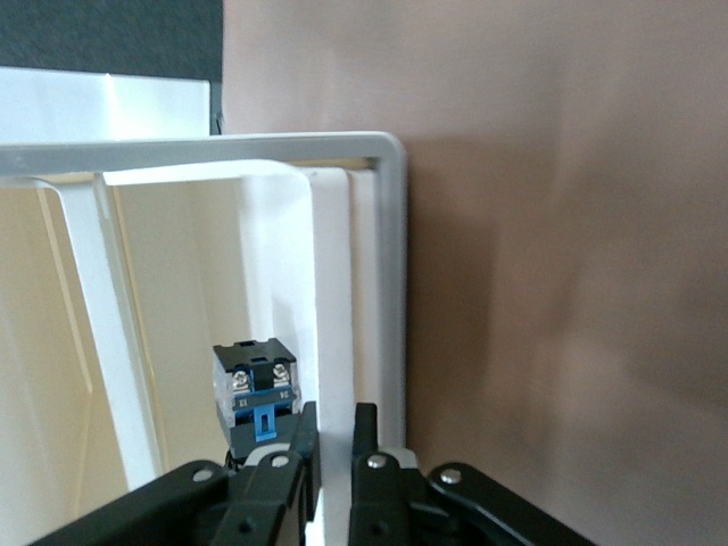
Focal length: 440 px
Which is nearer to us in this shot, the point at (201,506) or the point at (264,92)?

point at (201,506)

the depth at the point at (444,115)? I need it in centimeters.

21.9

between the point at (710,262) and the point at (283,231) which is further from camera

point at (283,231)

